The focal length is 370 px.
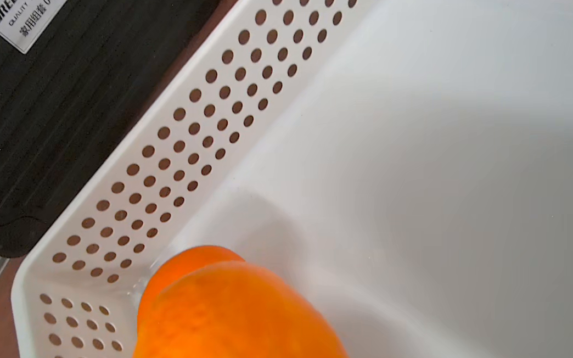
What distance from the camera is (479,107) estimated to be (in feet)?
0.704

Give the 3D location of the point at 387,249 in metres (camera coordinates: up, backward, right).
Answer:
(-0.034, -0.200, 0.050)

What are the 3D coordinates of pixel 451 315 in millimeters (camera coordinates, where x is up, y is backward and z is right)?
(-58, -176, 72)

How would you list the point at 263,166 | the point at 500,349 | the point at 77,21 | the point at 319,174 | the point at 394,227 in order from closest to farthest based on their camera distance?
the point at 500,349, the point at 394,227, the point at 319,174, the point at 263,166, the point at 77,21

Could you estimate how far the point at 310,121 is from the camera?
256 millimetres

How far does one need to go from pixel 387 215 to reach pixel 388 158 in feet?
0.107

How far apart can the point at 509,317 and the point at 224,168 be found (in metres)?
0.176

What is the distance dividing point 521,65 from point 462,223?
85 millimetres

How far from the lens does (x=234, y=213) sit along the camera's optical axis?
25.0 cm

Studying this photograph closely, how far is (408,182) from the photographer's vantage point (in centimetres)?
21.2

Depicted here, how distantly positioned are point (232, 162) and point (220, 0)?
18.4 centimetres

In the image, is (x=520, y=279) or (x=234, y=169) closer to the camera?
(x=520, y=279)

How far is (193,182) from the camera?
0.250 metres

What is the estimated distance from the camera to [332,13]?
256 millimetres

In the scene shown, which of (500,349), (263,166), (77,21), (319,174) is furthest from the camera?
(77,21)

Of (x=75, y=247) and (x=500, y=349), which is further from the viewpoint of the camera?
(x=75, y=247)

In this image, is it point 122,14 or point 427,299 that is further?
point 122,14

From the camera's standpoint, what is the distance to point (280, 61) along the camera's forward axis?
9.82 inches

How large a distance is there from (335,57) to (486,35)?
8.6 centimetres

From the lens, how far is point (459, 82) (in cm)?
22.4

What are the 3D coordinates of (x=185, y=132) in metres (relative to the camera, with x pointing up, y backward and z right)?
(0.027, -0.230, -0.065)

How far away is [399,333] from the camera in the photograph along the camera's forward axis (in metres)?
0.181

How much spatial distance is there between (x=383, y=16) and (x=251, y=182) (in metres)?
0.135
